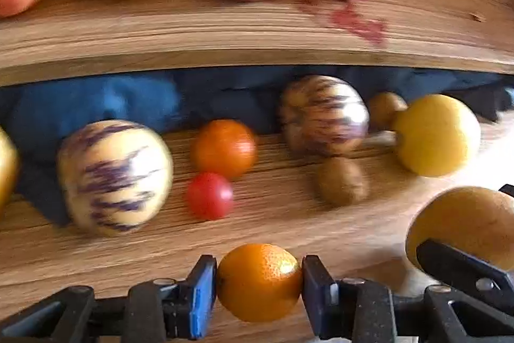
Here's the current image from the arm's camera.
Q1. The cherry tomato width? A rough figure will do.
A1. Approximately 2 cm.

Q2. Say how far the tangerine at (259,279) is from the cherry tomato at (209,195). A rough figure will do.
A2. Approximately 7 cm.

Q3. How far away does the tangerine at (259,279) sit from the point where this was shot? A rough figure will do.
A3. Approximately 13 cm.

